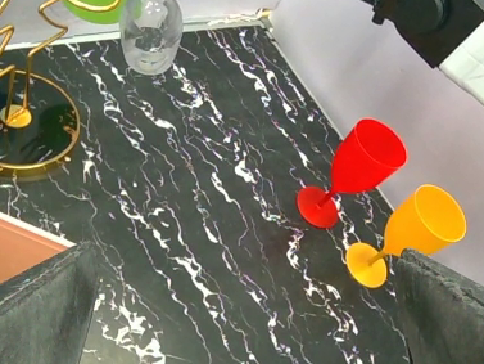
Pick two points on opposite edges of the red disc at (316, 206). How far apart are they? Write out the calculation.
Real size ≈ 7.4 cm
Endpoints: (301, 191), (334, 224)
Apparent size = √((334 − 301)² + (224 − 191)²) = 47 px
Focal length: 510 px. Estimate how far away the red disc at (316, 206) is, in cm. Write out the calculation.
Distance from the camera = focal length × real size ÷ apparent size = 510 × 7.4 ÷ 47 = 80.3 cm
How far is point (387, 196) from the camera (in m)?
0.91
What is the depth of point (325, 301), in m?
0.70
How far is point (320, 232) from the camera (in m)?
0.77
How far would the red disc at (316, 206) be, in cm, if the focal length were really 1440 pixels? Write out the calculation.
Distance from the camera = focal length × real size ÷ apparent size = 1440 × 7.4 ÷ 47 = 226.7 cm
